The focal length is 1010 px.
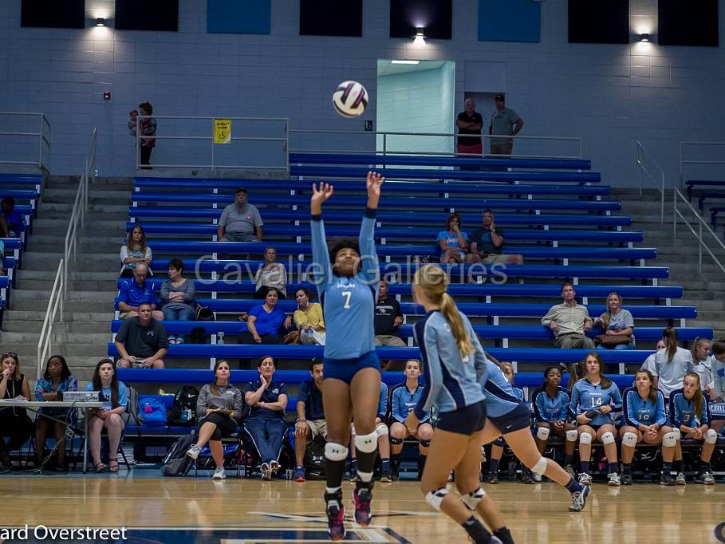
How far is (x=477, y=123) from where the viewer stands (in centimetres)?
2021

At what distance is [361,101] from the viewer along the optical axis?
31.5 feet

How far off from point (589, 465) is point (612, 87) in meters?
11.8

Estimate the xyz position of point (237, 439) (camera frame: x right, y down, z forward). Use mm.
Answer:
(-1496, 2006, 12063)

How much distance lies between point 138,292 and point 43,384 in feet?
9.10

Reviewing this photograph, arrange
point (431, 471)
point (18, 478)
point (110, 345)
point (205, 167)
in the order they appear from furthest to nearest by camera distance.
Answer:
point (205, 167)
point (110, 345)
point (18, 478)
point (431, 471)

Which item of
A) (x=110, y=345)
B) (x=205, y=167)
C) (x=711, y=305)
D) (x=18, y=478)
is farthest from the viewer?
(x=205, y=167)

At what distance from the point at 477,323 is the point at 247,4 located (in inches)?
365

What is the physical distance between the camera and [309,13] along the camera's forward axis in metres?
21.2

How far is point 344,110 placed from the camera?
955 cm

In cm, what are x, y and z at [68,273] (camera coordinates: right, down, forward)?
(-472, 3, 1620)

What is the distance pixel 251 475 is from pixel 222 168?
9515mm

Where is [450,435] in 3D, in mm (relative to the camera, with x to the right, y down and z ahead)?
(522, 976, 6025)

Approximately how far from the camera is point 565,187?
19.2m

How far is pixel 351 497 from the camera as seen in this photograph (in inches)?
392

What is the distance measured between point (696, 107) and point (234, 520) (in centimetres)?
1659

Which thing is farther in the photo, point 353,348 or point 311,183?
point 311,183

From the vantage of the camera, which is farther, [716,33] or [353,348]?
[716,33]

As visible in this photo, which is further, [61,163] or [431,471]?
[61,163]

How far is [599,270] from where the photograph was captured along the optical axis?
16.5 metres

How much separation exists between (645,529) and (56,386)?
7.27m

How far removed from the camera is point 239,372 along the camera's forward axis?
44.5 feet

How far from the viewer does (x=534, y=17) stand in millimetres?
21556
